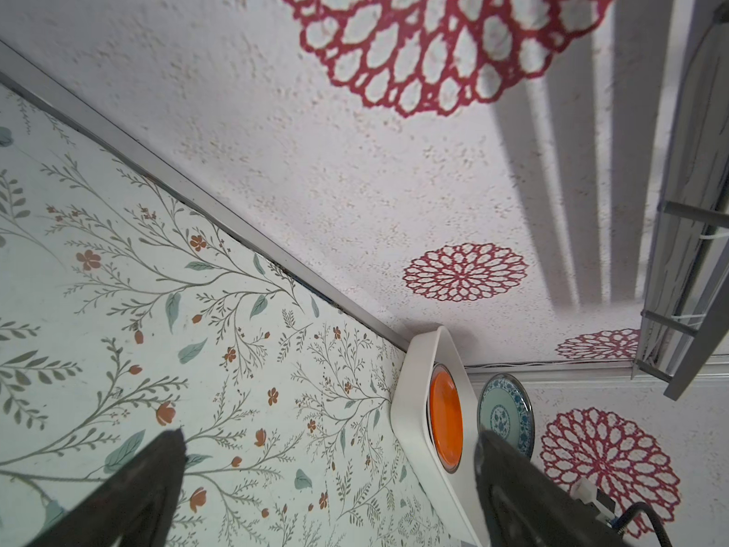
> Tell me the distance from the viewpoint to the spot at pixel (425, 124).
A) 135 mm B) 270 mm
B) 270 mm
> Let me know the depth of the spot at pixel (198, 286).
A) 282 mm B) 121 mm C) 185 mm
A) 282 mm
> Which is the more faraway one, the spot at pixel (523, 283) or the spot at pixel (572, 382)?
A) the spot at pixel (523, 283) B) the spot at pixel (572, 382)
B) the spot at pixel (572, 382)
